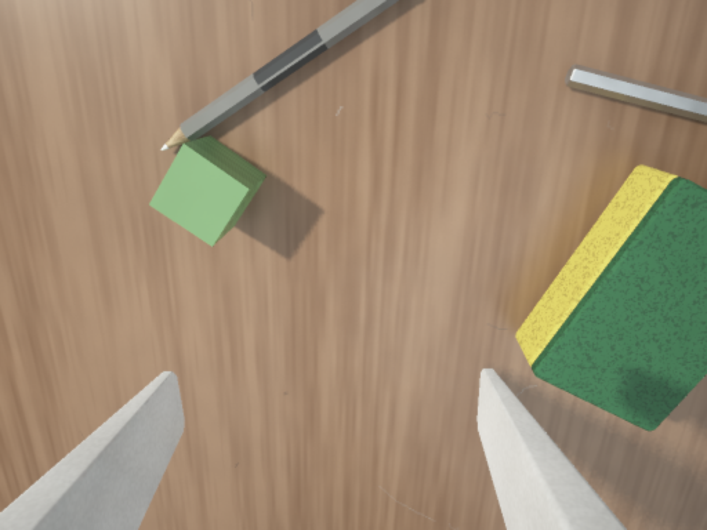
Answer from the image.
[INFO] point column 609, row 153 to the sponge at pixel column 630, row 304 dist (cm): 6
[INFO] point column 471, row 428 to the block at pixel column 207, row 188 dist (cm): 17
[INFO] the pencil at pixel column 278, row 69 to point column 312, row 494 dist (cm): 21
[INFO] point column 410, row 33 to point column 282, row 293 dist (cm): 12
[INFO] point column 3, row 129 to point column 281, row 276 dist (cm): 13
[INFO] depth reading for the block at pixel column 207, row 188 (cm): 18
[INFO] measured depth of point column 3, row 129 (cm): 20
